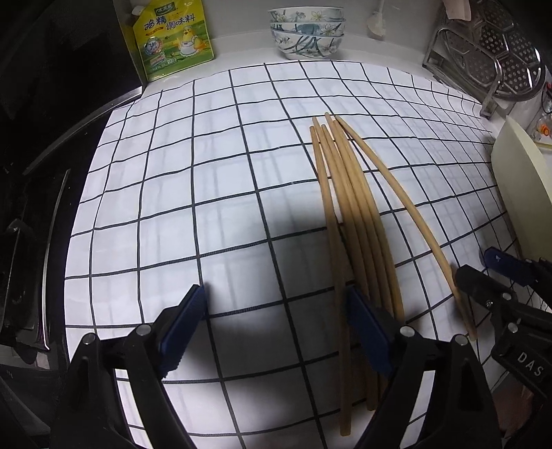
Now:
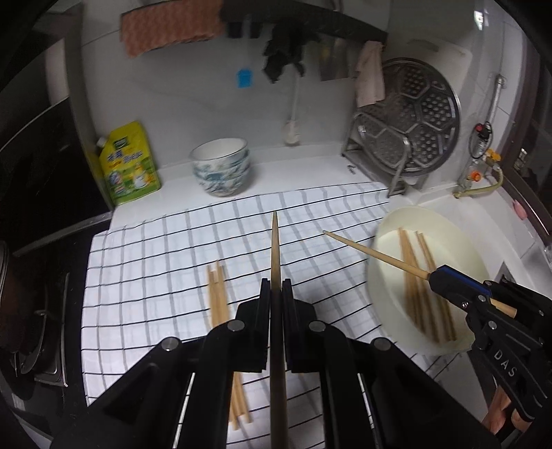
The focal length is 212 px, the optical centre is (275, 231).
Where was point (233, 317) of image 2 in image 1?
[374, 193]
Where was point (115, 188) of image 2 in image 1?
[151, 59]
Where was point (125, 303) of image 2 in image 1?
[151, 180]
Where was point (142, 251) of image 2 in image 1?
[190, 109]
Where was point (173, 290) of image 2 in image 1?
[250, 150]
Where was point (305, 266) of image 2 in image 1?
[438, 147]
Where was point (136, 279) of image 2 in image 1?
[177, 142]
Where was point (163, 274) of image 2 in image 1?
[229, 130]
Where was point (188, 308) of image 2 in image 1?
[284, 176]
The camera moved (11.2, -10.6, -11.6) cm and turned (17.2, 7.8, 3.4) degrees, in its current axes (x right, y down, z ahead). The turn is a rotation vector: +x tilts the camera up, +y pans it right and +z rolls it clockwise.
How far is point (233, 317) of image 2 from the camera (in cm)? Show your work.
Same point in image 1: (374, 193)
Lens distortion: too large to triangulate
Depth: about 27.3 cm
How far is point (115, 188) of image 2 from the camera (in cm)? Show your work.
Same point in image 1: (151, 59)
Lens distortion: too large to triangulate
Depth: about 38.4 cm
